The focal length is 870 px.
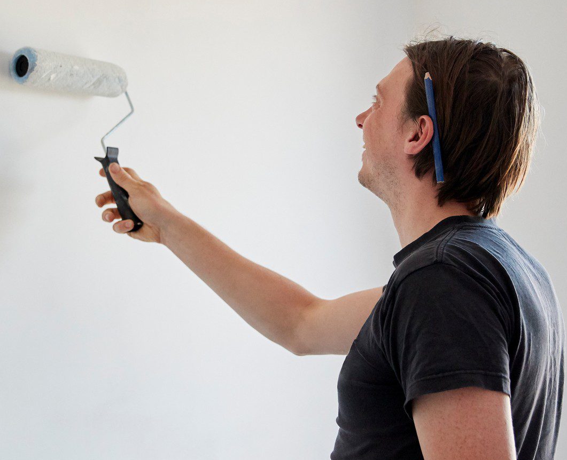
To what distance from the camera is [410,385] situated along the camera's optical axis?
853 mm

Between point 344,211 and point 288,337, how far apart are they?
678 millimetres

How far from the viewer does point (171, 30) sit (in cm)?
158

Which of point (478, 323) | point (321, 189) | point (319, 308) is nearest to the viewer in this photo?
point (478, 323)

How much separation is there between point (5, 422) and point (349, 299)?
0.54 meters

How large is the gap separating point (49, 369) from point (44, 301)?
10cm

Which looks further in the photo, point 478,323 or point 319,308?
point 319,308

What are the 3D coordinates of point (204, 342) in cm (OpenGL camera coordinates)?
(-15, -21, -162)

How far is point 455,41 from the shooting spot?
1.15 metres

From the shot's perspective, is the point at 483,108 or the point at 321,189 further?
the point at 321,189

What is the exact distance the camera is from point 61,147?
4.54ft

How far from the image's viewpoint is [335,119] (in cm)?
202

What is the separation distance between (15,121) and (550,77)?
136cm

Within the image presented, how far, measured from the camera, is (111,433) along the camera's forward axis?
144cm

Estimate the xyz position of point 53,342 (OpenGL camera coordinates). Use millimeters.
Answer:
(-351, -172, -1352)

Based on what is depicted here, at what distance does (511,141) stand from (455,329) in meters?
0.36

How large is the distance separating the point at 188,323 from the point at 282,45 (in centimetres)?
65

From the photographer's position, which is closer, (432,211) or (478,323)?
(478,323)

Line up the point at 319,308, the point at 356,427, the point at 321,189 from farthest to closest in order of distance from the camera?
the point at 321,189, the point at 319,308, the point at 356,427

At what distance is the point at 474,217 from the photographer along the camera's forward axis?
1.07 m

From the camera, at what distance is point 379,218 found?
7.21 feet

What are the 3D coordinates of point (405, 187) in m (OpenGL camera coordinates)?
(0.16, 0.06, -1.16)

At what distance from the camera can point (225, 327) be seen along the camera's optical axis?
1.67 metres
